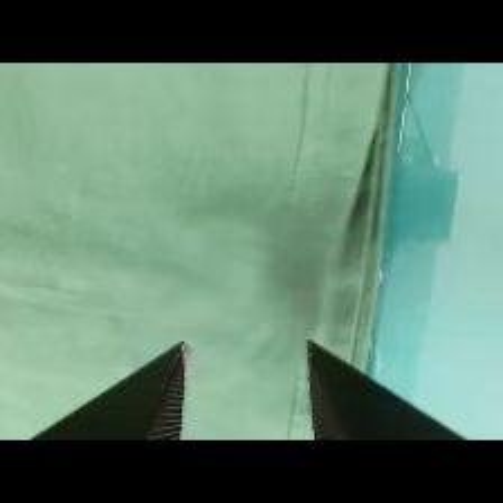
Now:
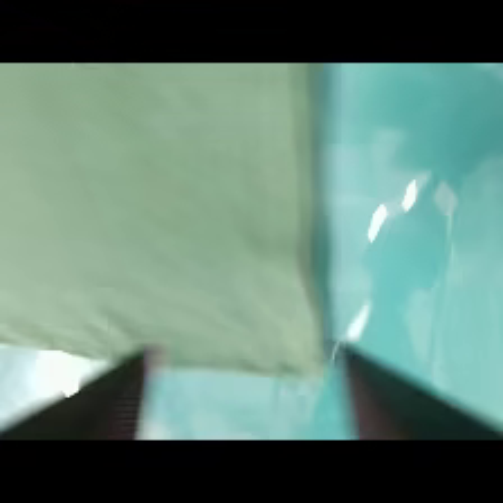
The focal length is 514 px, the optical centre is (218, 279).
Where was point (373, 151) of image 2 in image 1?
out of view
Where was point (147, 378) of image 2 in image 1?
on the gripper
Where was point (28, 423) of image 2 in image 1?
on the gripper
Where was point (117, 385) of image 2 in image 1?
on the gripper
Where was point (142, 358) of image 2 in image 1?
on the gripper
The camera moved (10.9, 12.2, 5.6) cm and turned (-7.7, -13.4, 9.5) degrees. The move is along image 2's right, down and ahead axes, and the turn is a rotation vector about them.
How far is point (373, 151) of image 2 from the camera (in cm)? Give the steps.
Match in image 1: out of view, so can't triangulate
Depth by eye ≈ 21.2 cm
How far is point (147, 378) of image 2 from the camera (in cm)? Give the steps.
Match in image 1: it moves with the camera, so can't triangulate
Depth by eye ≈ 14.7 cm
